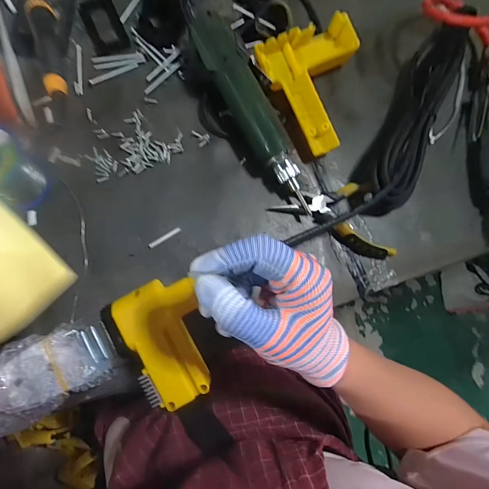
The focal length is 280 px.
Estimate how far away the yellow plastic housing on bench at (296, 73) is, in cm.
34.0
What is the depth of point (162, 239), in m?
0.318
